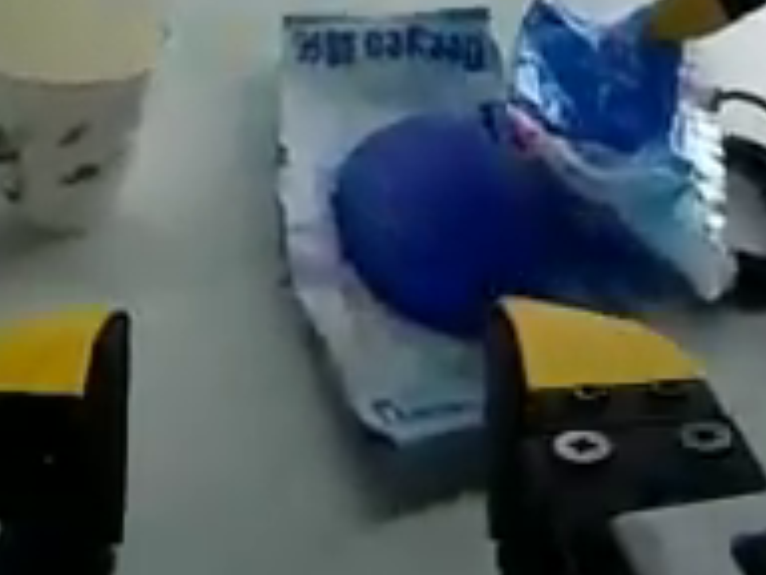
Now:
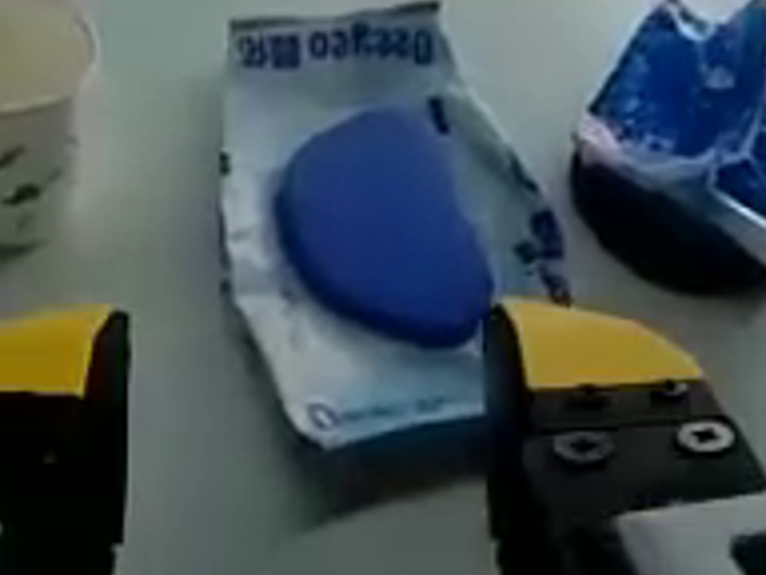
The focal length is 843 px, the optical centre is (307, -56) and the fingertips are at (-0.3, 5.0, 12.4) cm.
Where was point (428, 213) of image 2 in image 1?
[481, 216]
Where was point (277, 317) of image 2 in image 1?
[338, 312]
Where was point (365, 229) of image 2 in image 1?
[421, 228]
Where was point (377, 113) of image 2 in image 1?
[430, 115]
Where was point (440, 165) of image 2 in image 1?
[492, 170]
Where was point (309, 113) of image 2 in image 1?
[363, 111]
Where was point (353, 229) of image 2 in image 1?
[409, 228]
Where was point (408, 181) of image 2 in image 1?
[462, 184]
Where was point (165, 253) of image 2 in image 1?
[221, 243]
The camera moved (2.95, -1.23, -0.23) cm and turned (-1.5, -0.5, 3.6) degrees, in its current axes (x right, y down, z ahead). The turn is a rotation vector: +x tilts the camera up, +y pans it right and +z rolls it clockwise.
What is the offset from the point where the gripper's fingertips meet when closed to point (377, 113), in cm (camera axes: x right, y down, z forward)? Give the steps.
In image 1: (430, 115)
Lens distortion: small
Corrected for the turn = (430, 115) rotated by (1.5, 0.5, -3.6) degrees = (447, 84)
Shift in x = 447 − 377 = 70 px
Pixels from centre = 447 − 307 = 140 px
Depth = (focal length × move right − pixels from centre × move ahead) / shift = (843 × 2.95 − 140 × (-0.23)) / 70 = (2486.85 − (-32.2)) / 70 = 2519.05 / 70 = 36.0 cm
Right of the camera = (x − centre x) × depth / focal length = (377 − 307) × 36.0 / 843 = 3.0 cm
Down from the camera = (y − centre y) × depth / focal length = (113 − (-56)) × 36.0 / 843 = 7.2 cm
Offset = (right, down, depth) − fingertips = (3.0, 7.2, 36.0) − (-0.3, 5.0, 12.4) = (3.3, 2.2, 23.6) cm
Between the fingers? no
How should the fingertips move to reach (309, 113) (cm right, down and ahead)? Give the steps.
In image 1: (363, 111)
Lens distortion: small
Corrected for the turn = (363, 111) rotated by (1.5, 0.5, -3.6) degrees = (380, 84)
Shift in x = 380 − 309 = 71 px
Pixels from centre = 380 − 307 = 73 px
Depth = (focal length × move right − pixels from centre × move ahead) / shift = (843 × 2.95 − 73 × (-0.23)) / 71 = (2486.85 − (-16.79)) / 71 = 2503.64 / 71 = 35.3 cm
Right of the camera = (x − centre x) × depth / focal length = (309 − 307) × 35.3 / 843 = 0.1 cm
Down from the camera = (y − centre y) × depth / focal length = (113 − (-56)) × 35.3 / 843 = 7.1 cm
Offset = (right, down, depth) − fingertips = (0.1, 7.1, 35.3) − (-0.3, 5.0, 12.4) = (0.4, 2.1, 22.9) cm
Between the fingers? no
